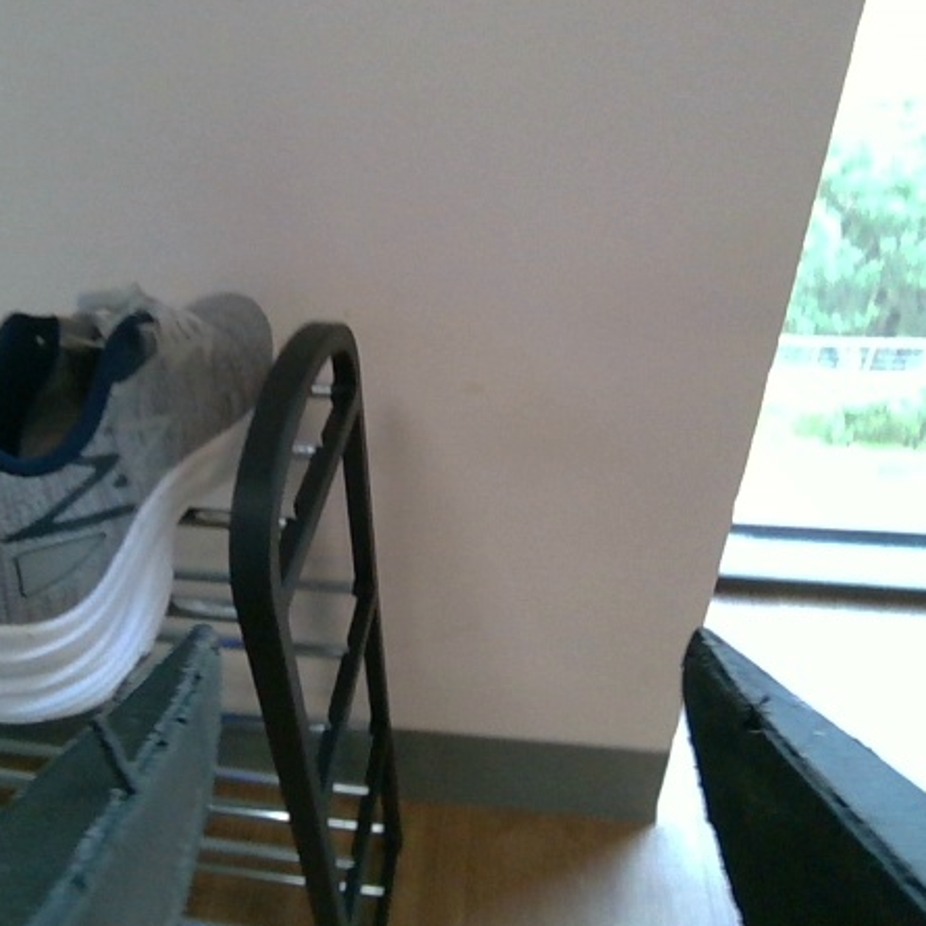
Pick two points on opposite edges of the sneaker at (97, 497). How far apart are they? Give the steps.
True size ≈ 14.0 cm
Opposite edges: (43, 316), (144, 651)
Apparent size = √((144 − 43)² + (651 − 316)²) = 350 px
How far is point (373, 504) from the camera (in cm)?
55.7
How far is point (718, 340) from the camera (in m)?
0.47
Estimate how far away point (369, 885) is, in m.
0.73
